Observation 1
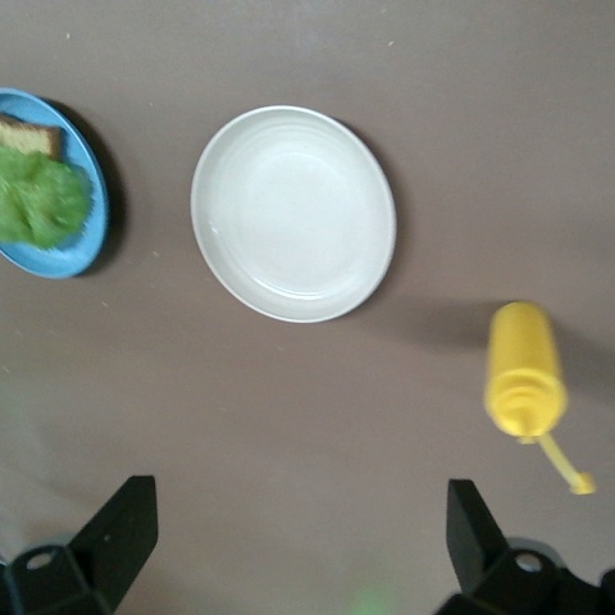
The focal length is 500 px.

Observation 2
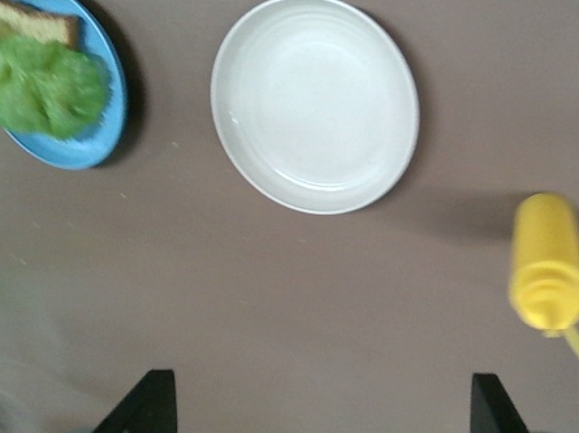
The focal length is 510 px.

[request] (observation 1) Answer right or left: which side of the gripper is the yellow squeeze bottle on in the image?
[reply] right
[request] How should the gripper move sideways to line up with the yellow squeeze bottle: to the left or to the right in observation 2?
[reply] right
